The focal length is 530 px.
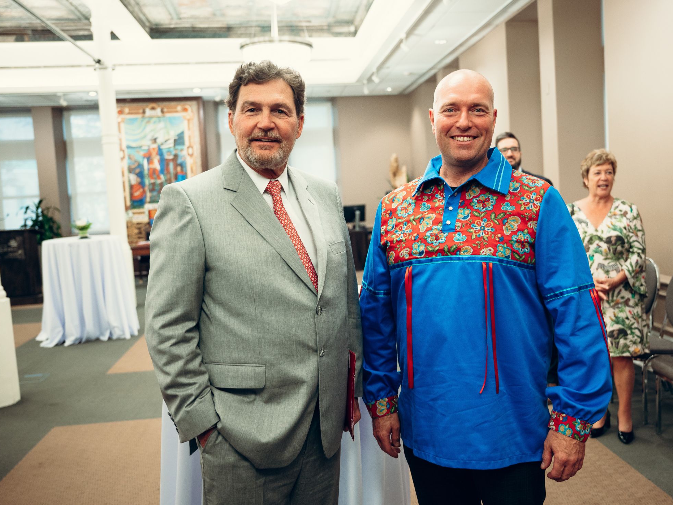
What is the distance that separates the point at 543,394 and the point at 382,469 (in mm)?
796

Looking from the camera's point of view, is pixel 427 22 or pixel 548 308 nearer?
pixel 548 308

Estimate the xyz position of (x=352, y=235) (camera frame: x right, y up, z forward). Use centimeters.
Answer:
(32, 34, 1065)

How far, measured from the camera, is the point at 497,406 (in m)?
1.33

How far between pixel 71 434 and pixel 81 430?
0.24ft

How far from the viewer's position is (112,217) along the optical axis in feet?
23.7

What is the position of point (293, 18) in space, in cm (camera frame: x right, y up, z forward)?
(-68, 375, 846)

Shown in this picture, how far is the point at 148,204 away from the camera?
11.7 m

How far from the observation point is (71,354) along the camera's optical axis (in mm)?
5679

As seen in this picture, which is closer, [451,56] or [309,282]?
[309,282]

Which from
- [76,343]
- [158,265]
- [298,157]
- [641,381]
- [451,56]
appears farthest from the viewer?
[298,157]

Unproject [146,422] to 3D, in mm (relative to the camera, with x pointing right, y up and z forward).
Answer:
(-1362, -1216, 3787)

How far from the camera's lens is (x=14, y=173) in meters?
11.7

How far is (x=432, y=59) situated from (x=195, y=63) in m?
4.11

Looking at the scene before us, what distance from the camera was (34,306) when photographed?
9.02 m

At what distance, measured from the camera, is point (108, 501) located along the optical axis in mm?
2734

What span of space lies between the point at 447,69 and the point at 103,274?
7063 millimetres

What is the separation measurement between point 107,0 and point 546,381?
7772 millimetres

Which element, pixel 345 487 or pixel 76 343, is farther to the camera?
pixel 76 343

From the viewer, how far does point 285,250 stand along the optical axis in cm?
138

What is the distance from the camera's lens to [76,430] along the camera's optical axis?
12.1 ft

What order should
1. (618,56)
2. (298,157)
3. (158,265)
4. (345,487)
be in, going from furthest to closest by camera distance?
1. (298,157)
2. (618,56)
3. (345,487)
4. (158,265)

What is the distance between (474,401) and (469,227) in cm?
44
